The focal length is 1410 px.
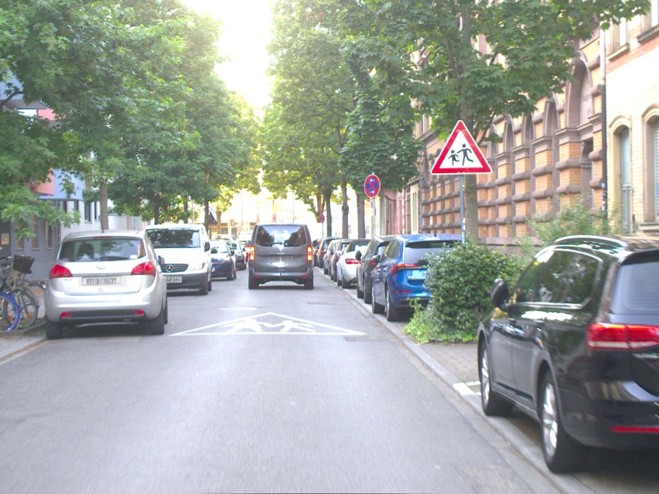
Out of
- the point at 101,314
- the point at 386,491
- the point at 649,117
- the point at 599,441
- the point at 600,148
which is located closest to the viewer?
the point at 599,441

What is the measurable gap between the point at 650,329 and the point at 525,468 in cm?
202

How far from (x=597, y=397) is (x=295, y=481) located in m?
2.01

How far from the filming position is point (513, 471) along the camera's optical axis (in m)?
9.30

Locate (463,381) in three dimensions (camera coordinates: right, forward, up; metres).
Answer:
(1.40, 14.72, -1.39)

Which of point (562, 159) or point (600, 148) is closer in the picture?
point (600, 148)

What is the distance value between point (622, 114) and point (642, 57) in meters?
1.86

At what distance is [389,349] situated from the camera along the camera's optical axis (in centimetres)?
1904

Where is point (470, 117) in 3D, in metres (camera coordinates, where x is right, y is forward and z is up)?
(2.13, 21.31, 1.95)

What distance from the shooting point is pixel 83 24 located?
20.5 meters

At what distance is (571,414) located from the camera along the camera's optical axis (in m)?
7.94

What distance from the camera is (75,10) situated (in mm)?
20764

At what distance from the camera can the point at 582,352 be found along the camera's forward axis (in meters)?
8.02

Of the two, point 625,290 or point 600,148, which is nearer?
point 625,290

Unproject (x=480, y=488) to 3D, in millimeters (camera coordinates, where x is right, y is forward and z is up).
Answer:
(933, 8745, -1485)

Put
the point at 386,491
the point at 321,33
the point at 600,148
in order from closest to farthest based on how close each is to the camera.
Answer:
the point at 386,491
the point at 600,148
the point at 321,33

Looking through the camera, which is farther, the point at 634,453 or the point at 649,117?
the point at 649,117

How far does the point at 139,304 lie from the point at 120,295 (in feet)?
0.96

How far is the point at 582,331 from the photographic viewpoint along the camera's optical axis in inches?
314

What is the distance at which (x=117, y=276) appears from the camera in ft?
68.1

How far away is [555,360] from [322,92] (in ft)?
140

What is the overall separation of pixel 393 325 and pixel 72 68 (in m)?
6.99

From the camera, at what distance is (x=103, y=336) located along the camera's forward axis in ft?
72.5
